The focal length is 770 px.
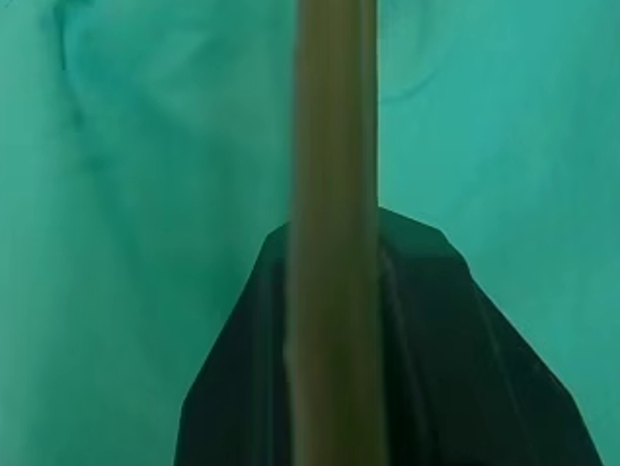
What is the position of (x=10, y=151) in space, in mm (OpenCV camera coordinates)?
(-50, -14, 126)

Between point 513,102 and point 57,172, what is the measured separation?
0.251 ft

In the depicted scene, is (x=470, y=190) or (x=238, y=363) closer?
(x=238, y=363)

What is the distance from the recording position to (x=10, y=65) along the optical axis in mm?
133

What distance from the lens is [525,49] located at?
13.0cm

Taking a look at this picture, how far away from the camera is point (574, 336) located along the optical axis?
4.59 inches

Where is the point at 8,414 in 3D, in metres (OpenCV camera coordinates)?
(-0.043, 0.026, 0.112)

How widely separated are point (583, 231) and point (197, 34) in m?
0.08

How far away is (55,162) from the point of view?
0.414 ft

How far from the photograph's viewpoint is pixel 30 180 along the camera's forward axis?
4.89 inches

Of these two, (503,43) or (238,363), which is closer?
(238,363)

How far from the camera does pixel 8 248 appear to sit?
120 mm

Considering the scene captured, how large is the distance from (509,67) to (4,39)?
0.296 ft

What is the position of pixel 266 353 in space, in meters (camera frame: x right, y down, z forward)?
(-0.004, 0.011, 0.070)

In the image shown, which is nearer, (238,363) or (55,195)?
(238,363)

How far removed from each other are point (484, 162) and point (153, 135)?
0.186ft

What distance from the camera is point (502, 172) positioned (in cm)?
12.7

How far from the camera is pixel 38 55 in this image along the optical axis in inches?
5.33

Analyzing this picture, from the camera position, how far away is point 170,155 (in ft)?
0.44

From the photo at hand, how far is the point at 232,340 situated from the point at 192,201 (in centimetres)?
6.1
